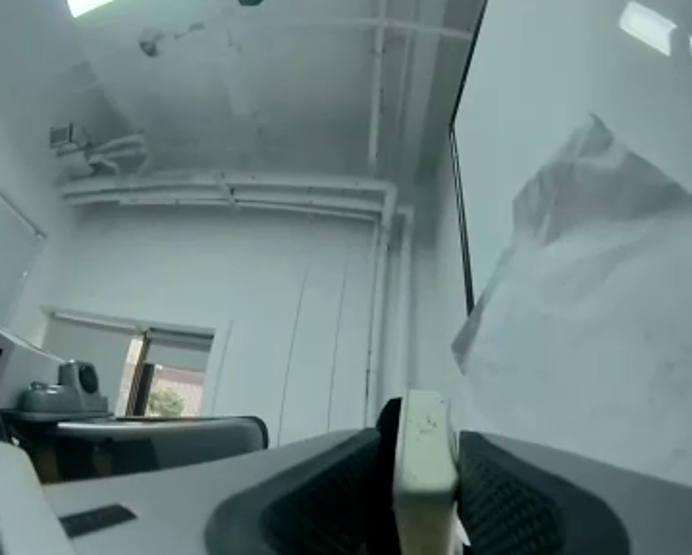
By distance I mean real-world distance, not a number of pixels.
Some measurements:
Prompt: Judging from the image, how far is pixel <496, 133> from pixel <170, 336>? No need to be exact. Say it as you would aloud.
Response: Two hundred sixty-five centimetres.

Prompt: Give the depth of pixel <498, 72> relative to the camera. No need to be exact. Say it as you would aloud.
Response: Twenty-six centimetres.

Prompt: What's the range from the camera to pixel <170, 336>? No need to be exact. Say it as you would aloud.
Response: Two hundred twenty-nine centimetres.

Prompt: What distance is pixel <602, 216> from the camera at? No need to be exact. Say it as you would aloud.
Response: Eight centimetres.

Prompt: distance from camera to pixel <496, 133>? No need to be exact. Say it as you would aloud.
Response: Twenty-six centimetres.

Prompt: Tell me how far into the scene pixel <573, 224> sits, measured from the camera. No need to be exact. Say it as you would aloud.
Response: Ten centimetres.

